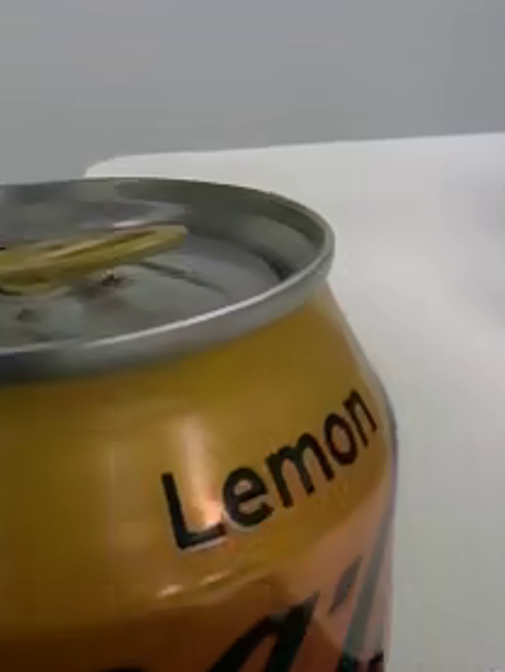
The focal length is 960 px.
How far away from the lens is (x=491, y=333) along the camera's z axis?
0.410 metres

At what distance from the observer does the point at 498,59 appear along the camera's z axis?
1661 millimetres

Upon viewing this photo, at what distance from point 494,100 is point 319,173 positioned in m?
1.068

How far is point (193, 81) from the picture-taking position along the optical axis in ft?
5.341

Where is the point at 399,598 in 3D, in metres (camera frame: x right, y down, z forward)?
(0.036, 0.065, 0.235)

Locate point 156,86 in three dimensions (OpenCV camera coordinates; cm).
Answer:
(-16.2, -41.1, 162.3)

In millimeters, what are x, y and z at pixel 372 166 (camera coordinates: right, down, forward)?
(86, -123, 732)

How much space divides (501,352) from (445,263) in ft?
0.406

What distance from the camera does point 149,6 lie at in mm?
1569

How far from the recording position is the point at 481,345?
0.397 metres

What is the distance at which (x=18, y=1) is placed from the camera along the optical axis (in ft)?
5.066

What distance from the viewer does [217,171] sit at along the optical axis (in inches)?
28.73

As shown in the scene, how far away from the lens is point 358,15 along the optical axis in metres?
1.609

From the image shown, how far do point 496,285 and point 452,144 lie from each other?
1.187 ft

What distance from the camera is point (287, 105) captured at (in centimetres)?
165.9
